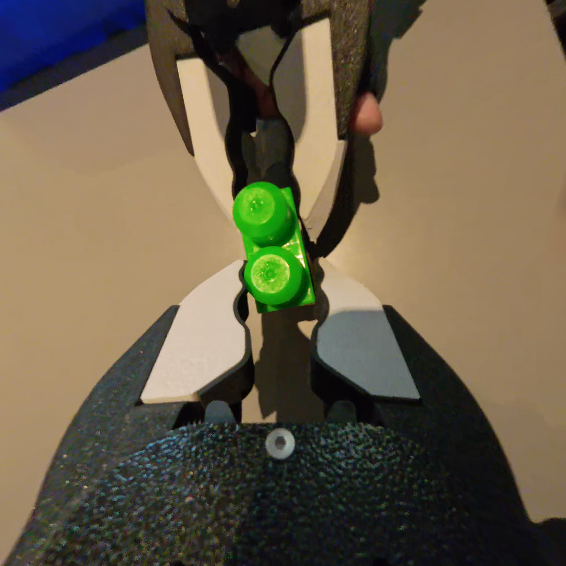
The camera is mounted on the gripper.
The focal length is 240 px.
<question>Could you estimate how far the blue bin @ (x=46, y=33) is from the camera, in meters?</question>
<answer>I'd say 0.220 meters.</answer>
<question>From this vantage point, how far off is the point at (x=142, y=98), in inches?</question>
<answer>Roughly 8.8 inches from the viewpoint.</answer>
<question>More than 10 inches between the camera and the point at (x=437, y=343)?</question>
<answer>no</answer>
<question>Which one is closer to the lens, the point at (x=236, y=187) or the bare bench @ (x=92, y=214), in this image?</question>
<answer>The closer one is the point at (x=236, y=187).</answer>
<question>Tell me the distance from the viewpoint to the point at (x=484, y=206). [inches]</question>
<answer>Around 6.2 inches.</answer>
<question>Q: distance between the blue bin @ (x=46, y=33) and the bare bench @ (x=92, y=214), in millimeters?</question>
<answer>It comes to 171 millimeters.</answer>
